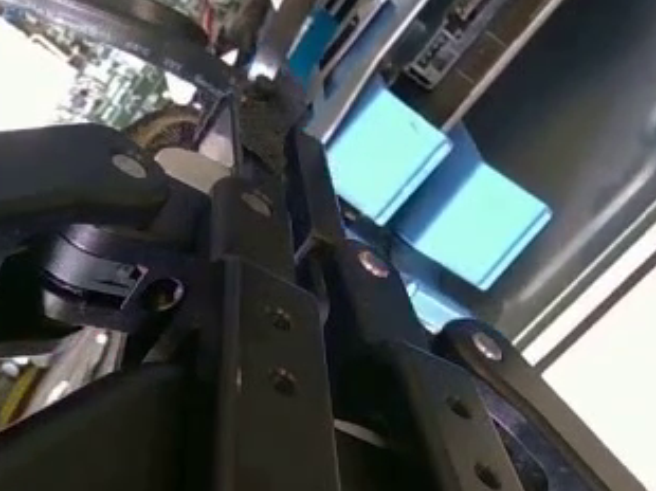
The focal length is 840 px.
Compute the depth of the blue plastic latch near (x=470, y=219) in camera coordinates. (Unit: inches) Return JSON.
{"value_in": 7.7}
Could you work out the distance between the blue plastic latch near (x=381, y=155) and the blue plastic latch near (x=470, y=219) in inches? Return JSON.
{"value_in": 1.1}
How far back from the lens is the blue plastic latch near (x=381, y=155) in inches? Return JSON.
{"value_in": 7.5}
